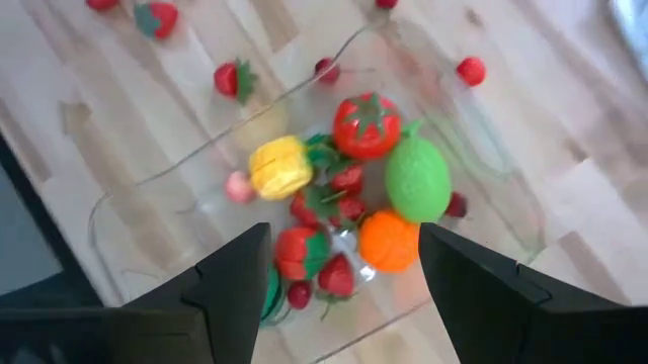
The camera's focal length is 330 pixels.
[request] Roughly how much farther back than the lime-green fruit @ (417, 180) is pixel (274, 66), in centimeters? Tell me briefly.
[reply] About 6.4 centimetres further away.
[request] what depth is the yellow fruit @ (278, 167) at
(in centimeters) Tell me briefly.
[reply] Estimated at 26.6 centimetres.
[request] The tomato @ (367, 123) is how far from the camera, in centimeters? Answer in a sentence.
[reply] The tomato @ (367, 123) sits about 24.8 centimetres away.
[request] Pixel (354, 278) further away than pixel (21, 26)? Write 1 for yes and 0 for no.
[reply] 0
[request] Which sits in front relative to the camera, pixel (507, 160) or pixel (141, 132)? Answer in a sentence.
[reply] Pixel (507, 160) is closest.
